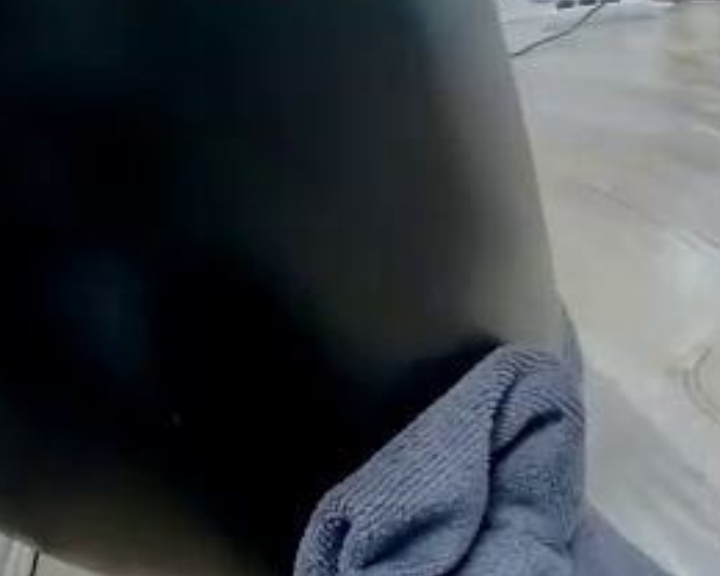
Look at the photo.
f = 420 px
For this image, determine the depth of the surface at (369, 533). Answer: 3.3 inches
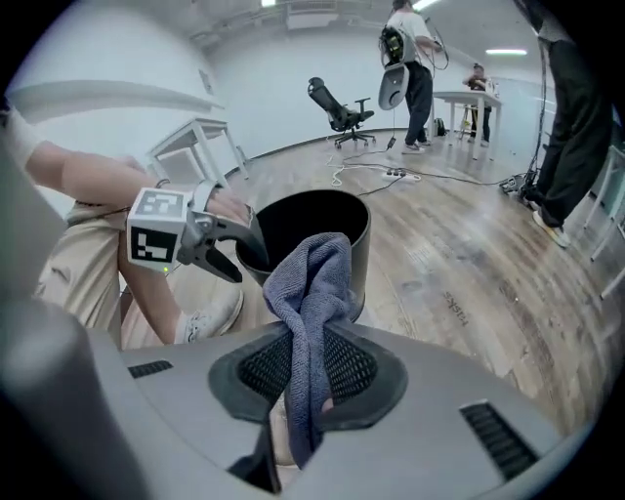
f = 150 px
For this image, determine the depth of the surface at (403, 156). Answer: 46.2 inches
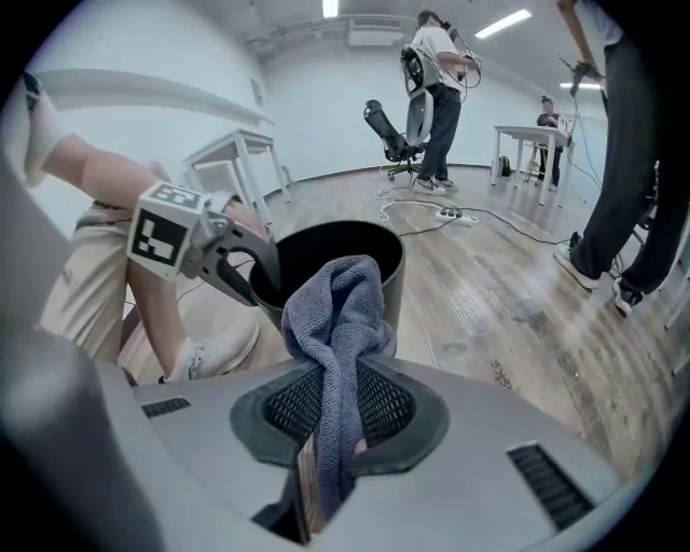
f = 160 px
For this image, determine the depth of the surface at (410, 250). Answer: 24.9 inches
